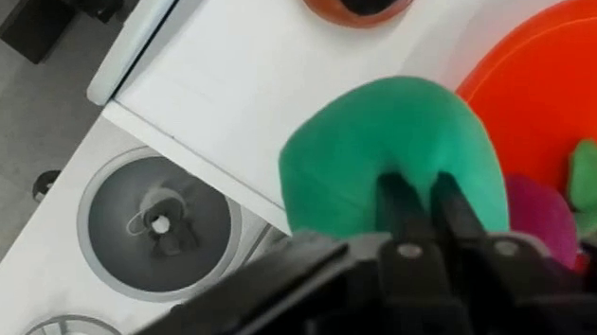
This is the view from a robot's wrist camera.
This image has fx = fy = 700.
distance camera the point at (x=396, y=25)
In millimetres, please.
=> 323
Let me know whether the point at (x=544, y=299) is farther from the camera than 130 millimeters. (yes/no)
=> No
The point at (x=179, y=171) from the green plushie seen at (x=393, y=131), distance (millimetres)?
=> 586
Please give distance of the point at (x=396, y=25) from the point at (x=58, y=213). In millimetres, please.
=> 478
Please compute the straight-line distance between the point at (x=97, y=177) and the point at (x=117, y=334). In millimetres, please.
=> 165
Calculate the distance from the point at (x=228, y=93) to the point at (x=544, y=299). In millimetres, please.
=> 228
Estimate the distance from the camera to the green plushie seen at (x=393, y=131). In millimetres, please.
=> 174
